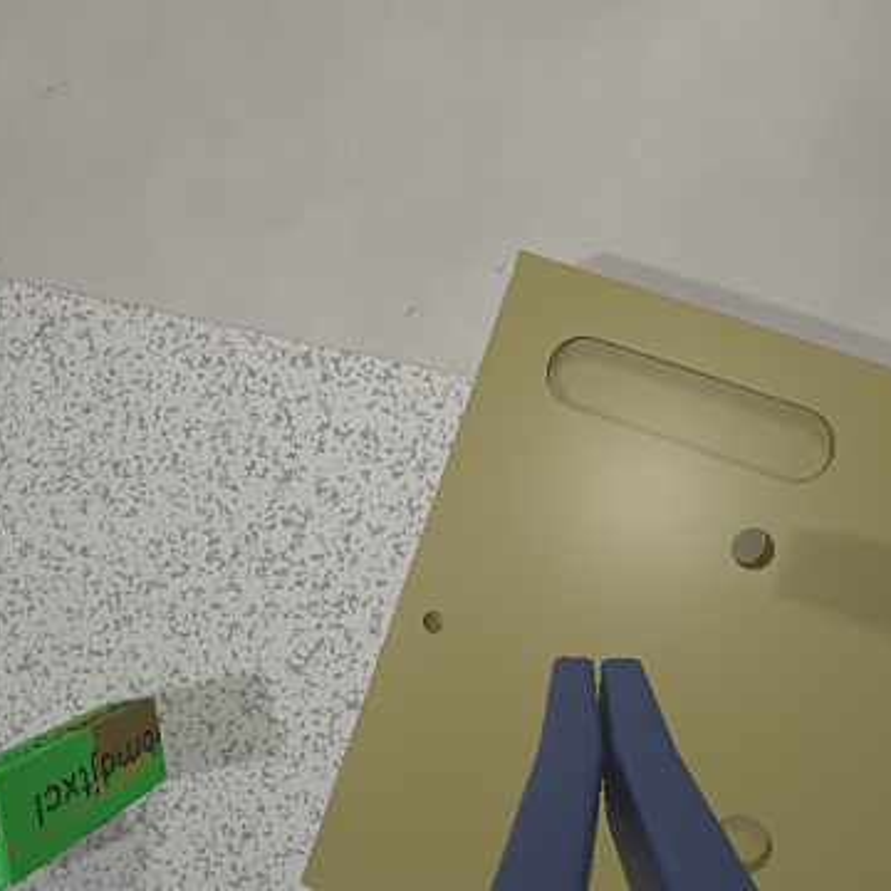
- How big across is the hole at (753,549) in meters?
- 0.009 m
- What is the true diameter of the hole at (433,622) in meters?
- 0.005 m
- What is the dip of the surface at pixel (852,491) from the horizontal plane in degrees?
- 0 deg
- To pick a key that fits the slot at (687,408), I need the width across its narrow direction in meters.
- 0.016 m
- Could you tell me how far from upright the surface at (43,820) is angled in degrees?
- 0 deg
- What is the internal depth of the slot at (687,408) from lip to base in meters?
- 0.004 m
